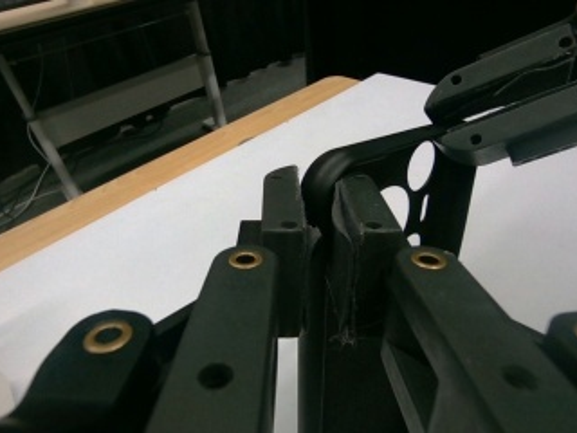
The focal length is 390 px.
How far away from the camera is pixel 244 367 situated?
53mm

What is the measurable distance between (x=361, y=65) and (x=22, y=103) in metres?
1.261

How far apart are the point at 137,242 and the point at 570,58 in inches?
13.68

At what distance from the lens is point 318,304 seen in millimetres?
107

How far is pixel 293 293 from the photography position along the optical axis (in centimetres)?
8.6

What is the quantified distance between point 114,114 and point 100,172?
30.3 cm

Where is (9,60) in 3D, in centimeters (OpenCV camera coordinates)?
(-94.7, -53.1, 131.9)

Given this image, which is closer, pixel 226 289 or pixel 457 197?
pixel 226 289

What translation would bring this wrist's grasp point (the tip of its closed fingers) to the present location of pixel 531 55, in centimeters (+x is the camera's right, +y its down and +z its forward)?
(6.2, -5.0, 0.4)

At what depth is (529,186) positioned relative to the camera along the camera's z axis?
36.5cm

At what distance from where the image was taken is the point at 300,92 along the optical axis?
648 mm

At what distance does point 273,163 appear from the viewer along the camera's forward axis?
451mm

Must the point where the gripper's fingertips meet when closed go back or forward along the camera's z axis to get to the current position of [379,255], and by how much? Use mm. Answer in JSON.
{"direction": "back", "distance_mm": 30}

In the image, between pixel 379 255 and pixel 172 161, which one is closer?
pixel 379 255

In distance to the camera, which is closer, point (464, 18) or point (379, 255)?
point (379, 255)

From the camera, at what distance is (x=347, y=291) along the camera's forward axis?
0.286ft

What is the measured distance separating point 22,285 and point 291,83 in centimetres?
215.5

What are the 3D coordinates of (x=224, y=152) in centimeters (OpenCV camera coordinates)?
(-8.5, -8.5, 52.1)

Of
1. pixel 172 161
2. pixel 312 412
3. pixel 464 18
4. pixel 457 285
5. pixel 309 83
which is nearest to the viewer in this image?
pixel 457 285

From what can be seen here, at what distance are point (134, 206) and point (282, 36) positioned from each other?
7.690 ft

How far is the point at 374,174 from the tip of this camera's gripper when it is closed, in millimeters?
25

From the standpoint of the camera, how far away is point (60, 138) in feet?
5.107

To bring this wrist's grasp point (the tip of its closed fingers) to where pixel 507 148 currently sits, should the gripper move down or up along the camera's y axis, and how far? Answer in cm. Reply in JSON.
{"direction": "up", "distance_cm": 2.3}

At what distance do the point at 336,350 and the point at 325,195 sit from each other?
0.045m

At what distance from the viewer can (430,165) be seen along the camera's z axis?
40.8 centimetres

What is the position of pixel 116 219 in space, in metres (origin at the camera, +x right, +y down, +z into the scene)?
(-0.177, 0.003, 0.402)

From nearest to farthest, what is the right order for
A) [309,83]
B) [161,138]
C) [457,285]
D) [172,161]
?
1. [457,285]
2. [172,161]
3. [309,83]
4. [161,138]
